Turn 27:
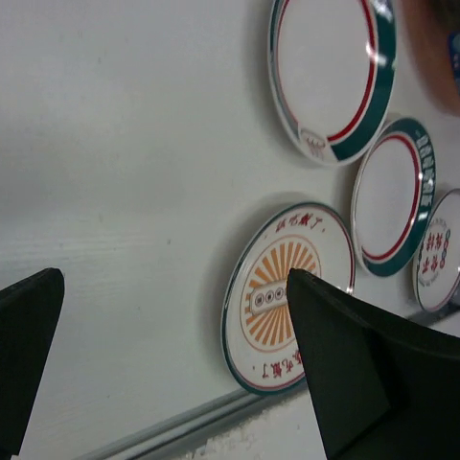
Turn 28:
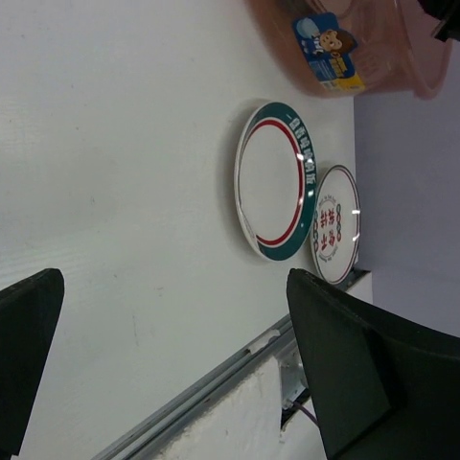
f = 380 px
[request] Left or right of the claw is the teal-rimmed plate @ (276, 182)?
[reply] right
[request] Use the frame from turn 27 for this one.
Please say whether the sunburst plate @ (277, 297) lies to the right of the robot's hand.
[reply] yes
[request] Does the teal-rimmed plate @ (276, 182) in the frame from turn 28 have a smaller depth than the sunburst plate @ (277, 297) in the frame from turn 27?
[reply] no
